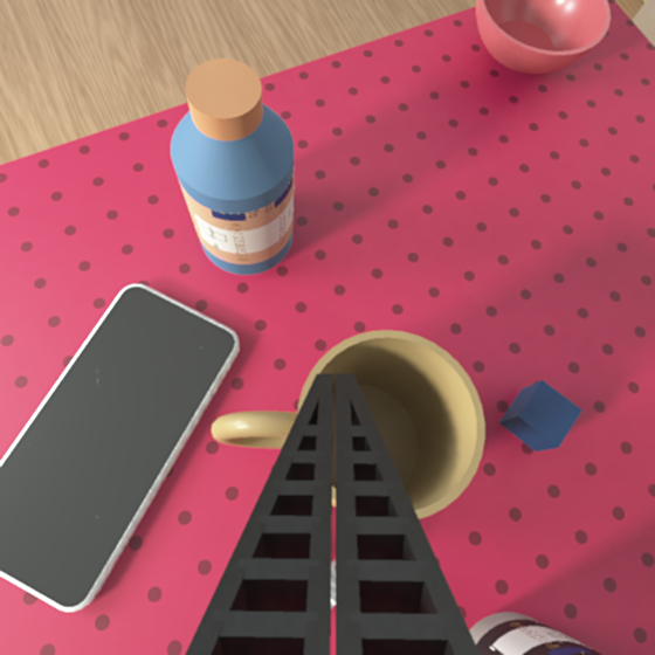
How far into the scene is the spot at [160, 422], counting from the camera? That's 26.1 cm.
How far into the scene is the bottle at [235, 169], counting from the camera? That's 21.4 cm.
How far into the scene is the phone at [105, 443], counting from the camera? That's 25.6 cm.
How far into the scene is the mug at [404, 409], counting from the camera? That's 27.7 cm.
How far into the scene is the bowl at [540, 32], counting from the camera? That's 37.6 cm.
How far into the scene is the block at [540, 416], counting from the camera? That's 26.0 cm.
